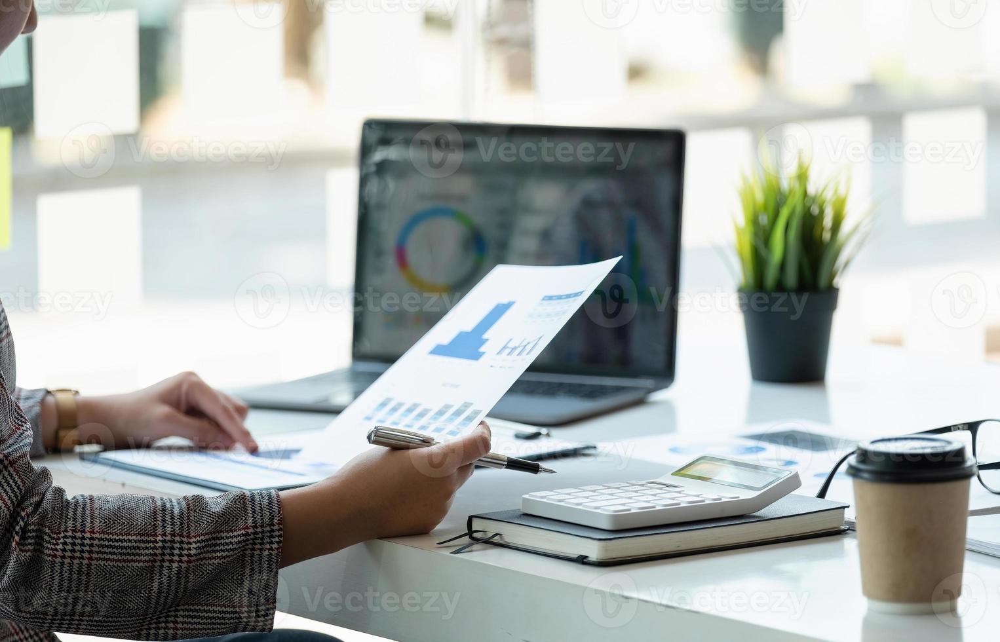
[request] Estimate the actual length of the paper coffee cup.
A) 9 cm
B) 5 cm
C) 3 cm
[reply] A
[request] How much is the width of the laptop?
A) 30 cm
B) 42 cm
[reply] A
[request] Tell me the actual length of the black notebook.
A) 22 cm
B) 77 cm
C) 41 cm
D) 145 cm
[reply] A
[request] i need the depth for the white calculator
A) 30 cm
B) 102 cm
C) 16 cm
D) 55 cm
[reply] B
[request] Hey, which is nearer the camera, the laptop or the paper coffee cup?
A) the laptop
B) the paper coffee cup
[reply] B
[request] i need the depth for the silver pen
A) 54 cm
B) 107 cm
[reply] B
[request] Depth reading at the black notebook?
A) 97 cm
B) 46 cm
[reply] A
